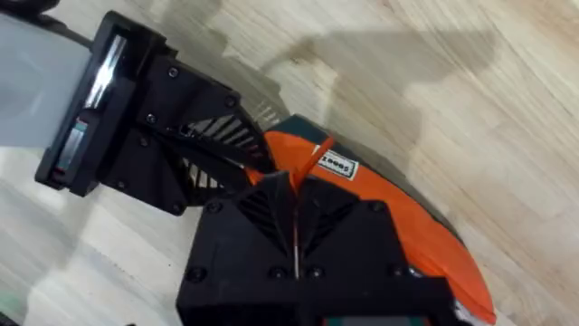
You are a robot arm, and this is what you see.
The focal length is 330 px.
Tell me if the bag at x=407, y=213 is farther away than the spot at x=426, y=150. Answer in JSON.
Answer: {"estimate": false}
